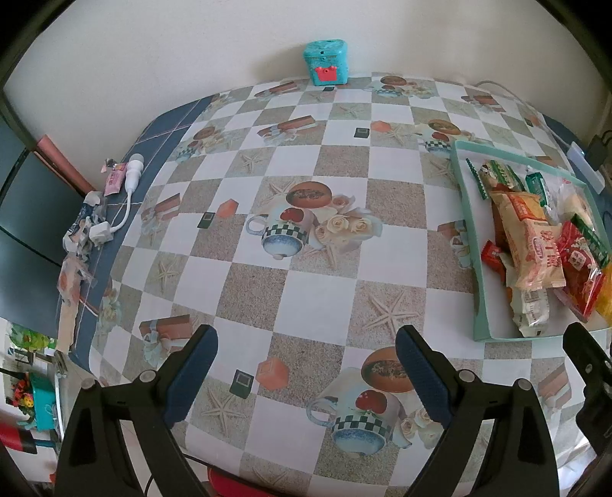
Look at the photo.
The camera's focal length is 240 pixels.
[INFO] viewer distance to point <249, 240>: 10 inches
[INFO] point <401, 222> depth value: 9 inches
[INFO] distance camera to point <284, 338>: 8 inches
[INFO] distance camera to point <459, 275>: 7 inches
